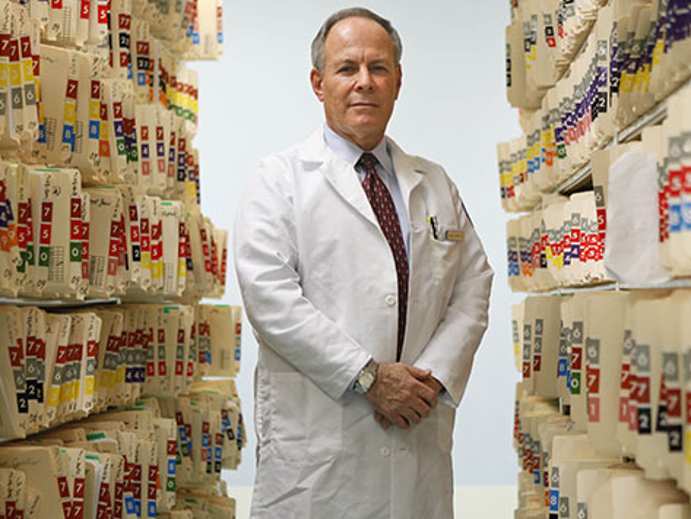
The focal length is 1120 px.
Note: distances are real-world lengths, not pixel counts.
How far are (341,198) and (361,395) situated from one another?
1.72ft

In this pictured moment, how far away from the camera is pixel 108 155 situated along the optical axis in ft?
11.3

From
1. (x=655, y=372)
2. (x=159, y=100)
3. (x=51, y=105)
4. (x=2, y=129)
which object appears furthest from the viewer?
(x=159, y=100)

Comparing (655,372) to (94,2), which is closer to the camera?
(655,372)

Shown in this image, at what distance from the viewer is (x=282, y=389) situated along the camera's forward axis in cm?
293

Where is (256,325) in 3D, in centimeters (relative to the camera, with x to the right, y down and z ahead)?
(-23, 17, 289)

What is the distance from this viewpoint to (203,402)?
4883mm

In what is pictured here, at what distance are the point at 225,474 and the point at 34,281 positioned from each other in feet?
14.2

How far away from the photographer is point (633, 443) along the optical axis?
2023 mm

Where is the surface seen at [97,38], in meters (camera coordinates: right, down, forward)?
(-0.76, -0.68, 3.45)

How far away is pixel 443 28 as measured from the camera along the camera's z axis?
7137 mm

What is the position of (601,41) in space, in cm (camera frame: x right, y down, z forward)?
(65, -55, 284)

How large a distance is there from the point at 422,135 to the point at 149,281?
3.64 m

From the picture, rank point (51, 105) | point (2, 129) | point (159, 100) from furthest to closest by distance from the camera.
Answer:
point (159, 100), point (51, 105), point (2, 129)

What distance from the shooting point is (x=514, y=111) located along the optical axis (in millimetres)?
7147

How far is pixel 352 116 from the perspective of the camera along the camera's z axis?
9.95 feet

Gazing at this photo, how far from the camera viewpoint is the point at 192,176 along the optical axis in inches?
192

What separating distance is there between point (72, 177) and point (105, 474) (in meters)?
0.86

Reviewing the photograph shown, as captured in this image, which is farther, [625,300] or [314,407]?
[314,407]

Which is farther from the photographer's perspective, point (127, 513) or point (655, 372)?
point (127, 513)

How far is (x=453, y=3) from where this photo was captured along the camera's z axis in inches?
281

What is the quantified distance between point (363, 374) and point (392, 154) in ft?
2.30

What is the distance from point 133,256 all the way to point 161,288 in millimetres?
281
